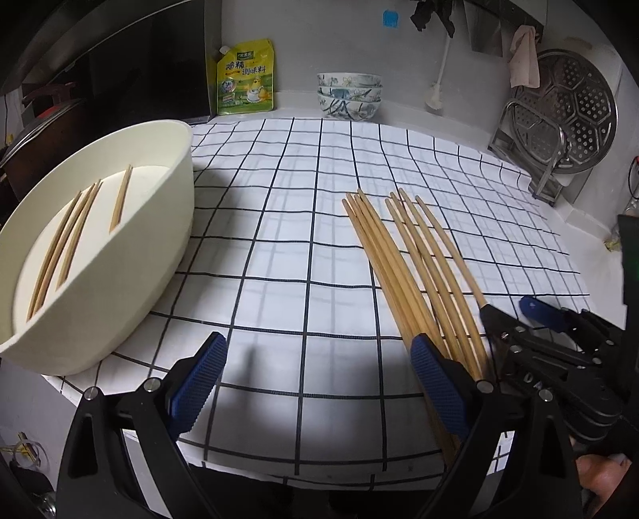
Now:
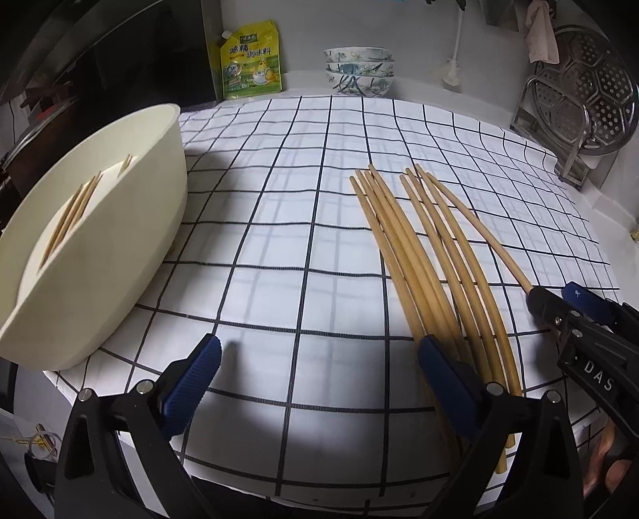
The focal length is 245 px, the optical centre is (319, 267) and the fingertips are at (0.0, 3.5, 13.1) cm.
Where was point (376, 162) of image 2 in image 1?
[363, 186]
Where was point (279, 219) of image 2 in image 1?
[281, 237]
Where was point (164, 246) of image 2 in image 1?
[178, 257]
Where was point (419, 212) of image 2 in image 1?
[402, 233]
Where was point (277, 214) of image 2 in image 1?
[278, 232]
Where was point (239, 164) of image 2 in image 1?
[238, 183]
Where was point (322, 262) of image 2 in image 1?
[321, 275]
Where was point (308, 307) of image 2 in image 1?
[312, 313]
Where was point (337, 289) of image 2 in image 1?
[335, 298]
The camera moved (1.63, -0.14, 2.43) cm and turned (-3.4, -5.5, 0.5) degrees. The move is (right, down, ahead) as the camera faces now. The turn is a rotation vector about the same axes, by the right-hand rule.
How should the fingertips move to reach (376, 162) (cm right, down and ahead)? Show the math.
Same point in image 1: (363, 186)
Lens distortion: too large to triangulate
Estimated depth: about 22.0 cm
Right of the camera: about 5.5 cm
Down from the camera: about -10.3 cm
Offset = (right, down, depth) - fingertips = (5.5, -10.3, 22.0) - (0.0, 3.5, 13.1) = (5.5, -13.8, 8.9) cm
Would closing now pinch that exact spot? no
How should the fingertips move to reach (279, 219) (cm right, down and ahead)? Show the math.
Same point in image 1: (281, 237)
Lens distortion: small
Corrected for the turn = (281, 237) rotated by (3.4, 5.5, -0.5) degrees = (304, 223)
Shift in x = 304 - 279 = 25 px
Pixels from centre = 304 - 319 = -15 px
Depth = (focal length * move right - pixels from centre * move ahead) / shift = (245 * 1.63 - (-15) * 2.43) / 25 = (399.35 - (-36.45)) / 25 = 435.8 / 25 = 17.4 cm
Right of the camera = (x - centre x) * depth / focal length = (279 - 319) * 17.4 / 245 = -2.8 cm
Down from the camera = (y - centre y) * depth / focal length = (219 - 267) * 17.4 / 245 = -3.4 cm
Offset = (right, down, depth) - fingertips = (-2.8, -3.4, 17.4) - (0.0, 3.5, 13.1) = (-2.8, -6.9, 4.3) cm
Would closing now pinch that exact spot? no
